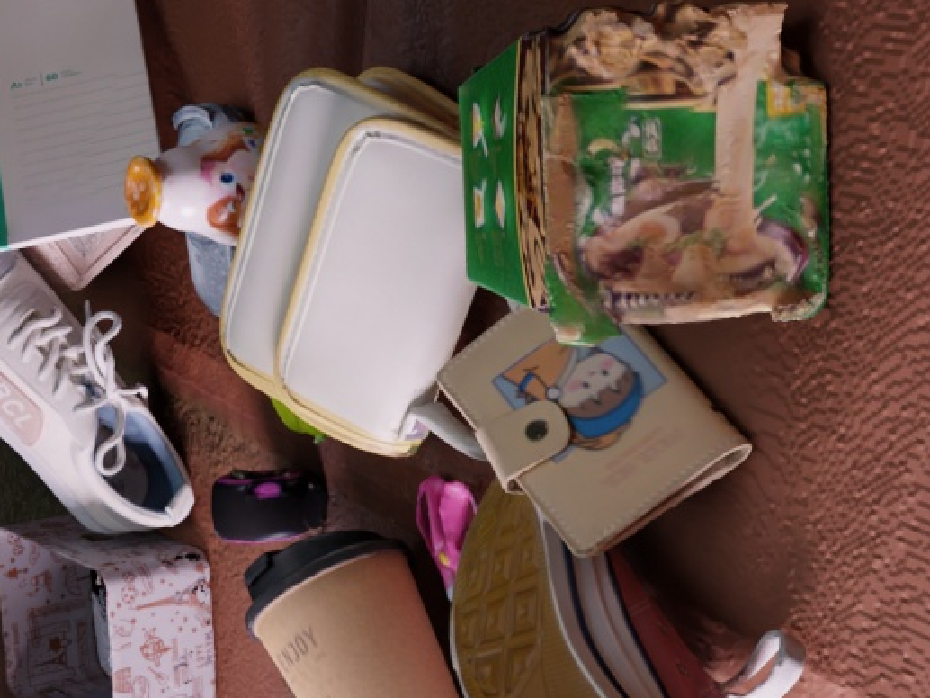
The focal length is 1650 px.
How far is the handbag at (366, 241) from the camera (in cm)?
77.0
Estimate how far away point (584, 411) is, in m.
0.667
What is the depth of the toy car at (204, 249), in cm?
94.1
